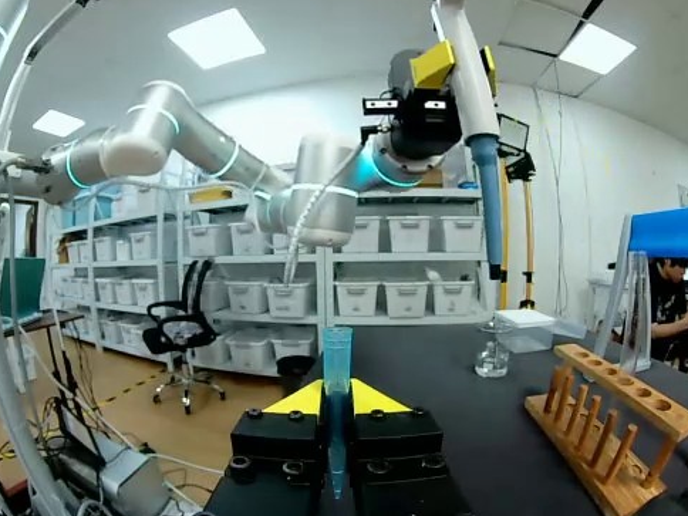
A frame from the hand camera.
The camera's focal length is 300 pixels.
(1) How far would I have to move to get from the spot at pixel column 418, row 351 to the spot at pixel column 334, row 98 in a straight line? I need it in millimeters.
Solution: around 2527 mm
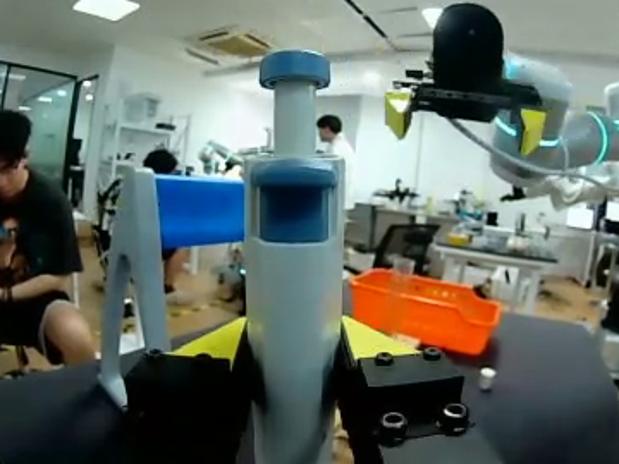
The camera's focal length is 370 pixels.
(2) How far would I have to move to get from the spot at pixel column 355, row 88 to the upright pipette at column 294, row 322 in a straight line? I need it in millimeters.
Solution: around 5743 mm
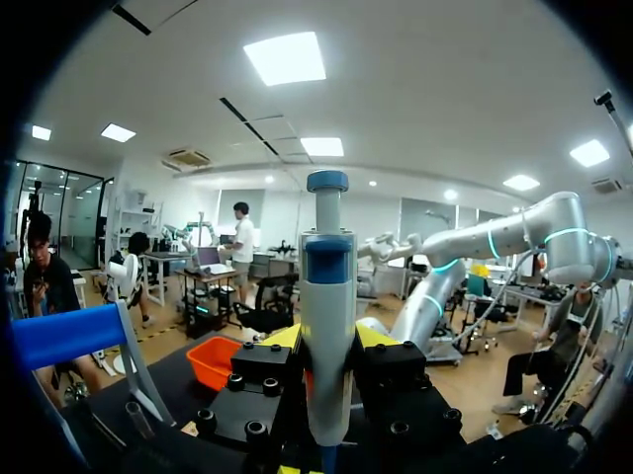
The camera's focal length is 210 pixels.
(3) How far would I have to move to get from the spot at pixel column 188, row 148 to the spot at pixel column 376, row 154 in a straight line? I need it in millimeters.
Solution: around 3274 mm
